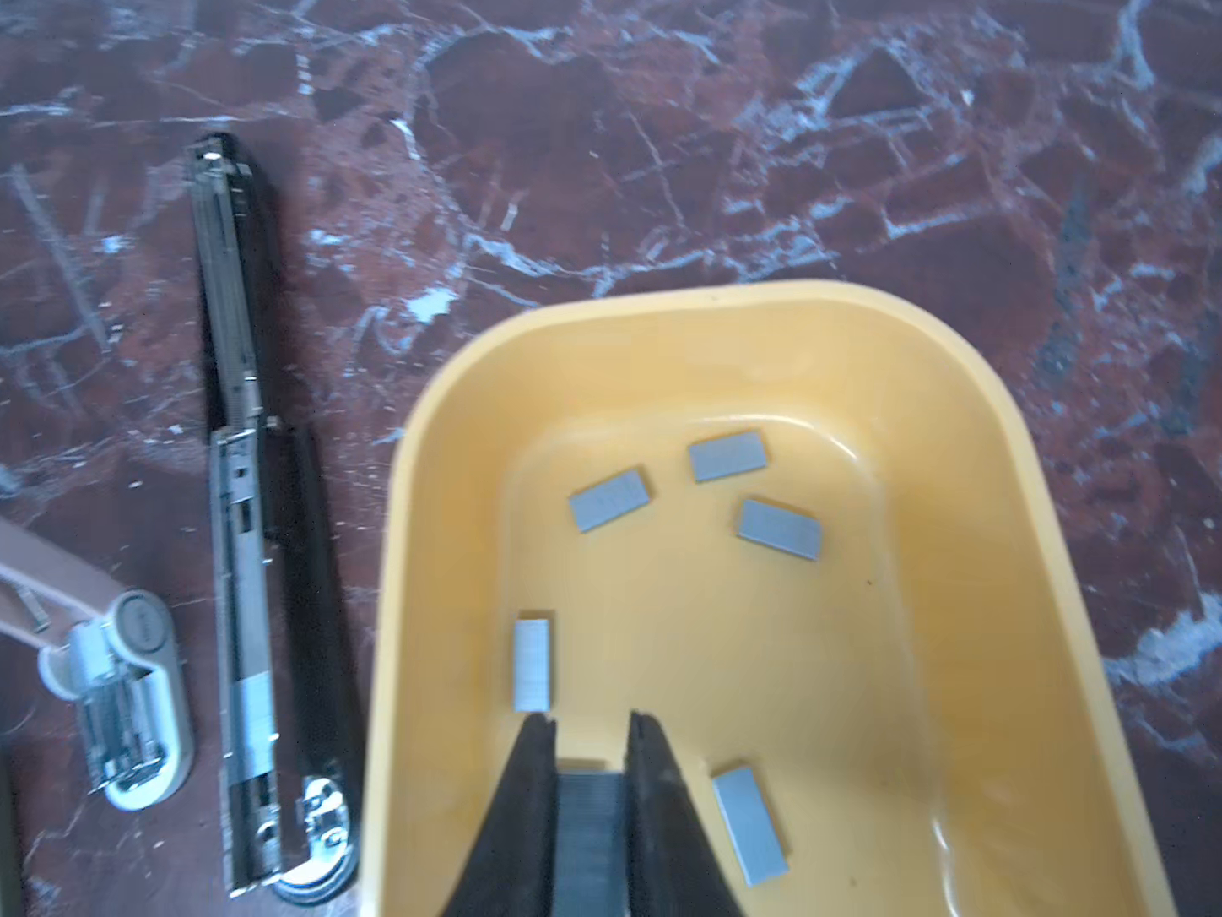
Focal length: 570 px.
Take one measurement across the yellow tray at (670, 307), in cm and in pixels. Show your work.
Actual size ≈ 16.6 cm
Opposite edges: (380, 598), (1081, 598)
Size in the image = 1081 - 380 = 701 px
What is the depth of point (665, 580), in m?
0.200
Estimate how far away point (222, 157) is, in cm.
25.5
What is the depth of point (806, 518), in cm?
19.7
